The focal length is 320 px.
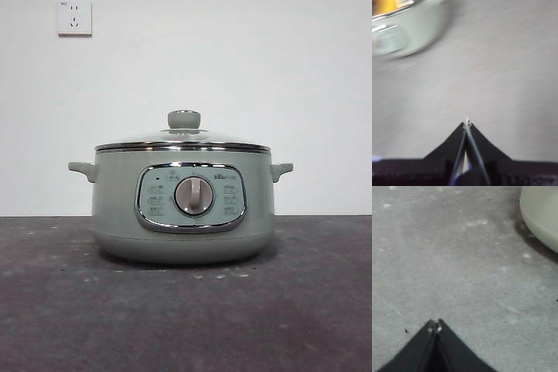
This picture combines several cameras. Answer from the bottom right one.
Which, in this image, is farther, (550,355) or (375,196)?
(375,196)

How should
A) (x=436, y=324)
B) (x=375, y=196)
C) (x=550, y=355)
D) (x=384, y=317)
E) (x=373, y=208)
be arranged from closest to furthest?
(x=436, y=324) → (x=550, y=355) → (x=384, y=317) → (x=373, y=208) → (x=375, y=196)

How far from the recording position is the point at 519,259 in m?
0.366

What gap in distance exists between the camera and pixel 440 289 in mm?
318

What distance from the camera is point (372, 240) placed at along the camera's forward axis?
0.386 m

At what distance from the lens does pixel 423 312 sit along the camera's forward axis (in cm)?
29.1

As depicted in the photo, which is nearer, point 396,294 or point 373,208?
point 396,294

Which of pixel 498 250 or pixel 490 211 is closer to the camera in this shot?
pixel 498 250

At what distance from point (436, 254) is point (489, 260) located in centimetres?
6.1

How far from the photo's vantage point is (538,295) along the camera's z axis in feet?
1.044

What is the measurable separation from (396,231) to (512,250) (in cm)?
15.2

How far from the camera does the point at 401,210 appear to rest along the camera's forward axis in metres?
0.456

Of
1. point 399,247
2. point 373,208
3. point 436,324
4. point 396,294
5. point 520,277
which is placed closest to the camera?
point 436,324

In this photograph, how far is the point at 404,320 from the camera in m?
0.282

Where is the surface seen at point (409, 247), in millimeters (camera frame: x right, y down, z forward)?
(-67, -38, 377)

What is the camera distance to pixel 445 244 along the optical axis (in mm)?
385

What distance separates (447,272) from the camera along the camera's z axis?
34.0 centimetres

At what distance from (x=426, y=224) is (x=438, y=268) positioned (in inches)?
4.06

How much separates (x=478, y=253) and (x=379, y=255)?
0.377 ft

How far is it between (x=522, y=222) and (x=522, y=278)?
0.424 feet

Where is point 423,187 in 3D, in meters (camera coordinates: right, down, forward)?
(-0.070, -0.157, 0.531)

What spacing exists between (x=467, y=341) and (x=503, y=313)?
0.048 m

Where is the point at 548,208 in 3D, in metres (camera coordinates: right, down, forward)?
(0.085, -0.073, 0.333)
